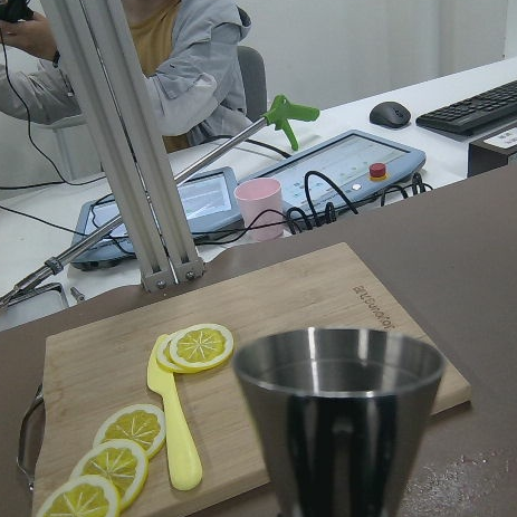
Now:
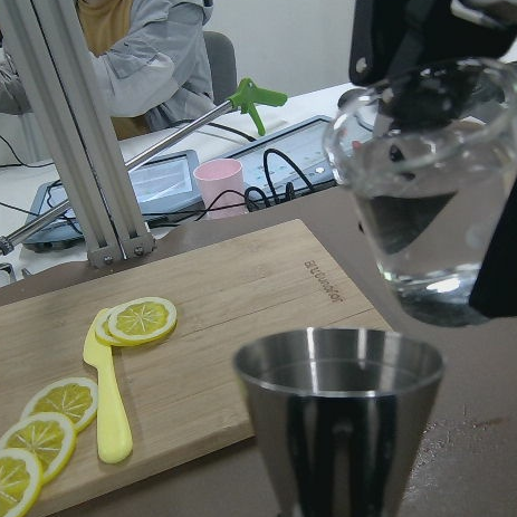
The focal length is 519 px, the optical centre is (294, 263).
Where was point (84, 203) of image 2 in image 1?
[138, 226]
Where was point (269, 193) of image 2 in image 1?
[308, 211]
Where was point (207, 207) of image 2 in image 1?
[246, 225]
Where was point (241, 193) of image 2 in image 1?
[281, 212]
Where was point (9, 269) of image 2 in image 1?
[59, 289]
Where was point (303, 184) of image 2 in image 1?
[341, 201]
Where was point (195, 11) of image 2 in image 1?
[235, 31]
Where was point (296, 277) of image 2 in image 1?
[346, 303]
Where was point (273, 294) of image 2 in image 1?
[325, 320]
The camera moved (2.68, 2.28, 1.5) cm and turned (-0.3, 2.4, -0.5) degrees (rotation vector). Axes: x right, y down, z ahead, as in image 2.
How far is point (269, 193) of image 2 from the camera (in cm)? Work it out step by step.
Match in image 1: (308, 211)
Lens distortion: small
Corrected for the turn = (308, 211) rotated by (0.3, -2.4, 0.5) degrees = (287, 208)
Disparity in x = 287 - 269 = 18 px
Pixels from centre = 287 - 294 = -7 px
Depth = (focal length * move right - pixels from centre * move ahead) / disparity = (519 * 2.68 - (-7) * 1.5) / 18 = (1390.92 - (-10.5)) / 18 = 1401.42 / 18 = 77.9 cm
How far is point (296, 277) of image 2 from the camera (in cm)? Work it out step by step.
Match in image 1: (346, 303)
Lens distortion: small
Corrected for the turn = (346, 303) rotated by (0.3, -2.4, 0.5) degrees = (324, 300)
Disparity in x = 324 - 296 = 28 px
Pixels from centre = 324 - 294 = 30 px
Depth = (focal length * move right - pixels from centre * move ahead) / disparity = (519 * 2.68 - 30 * 1.5) / 28 = (1390.92 - 45) / 28 = 1345.92 / 28 = 48.1 cm
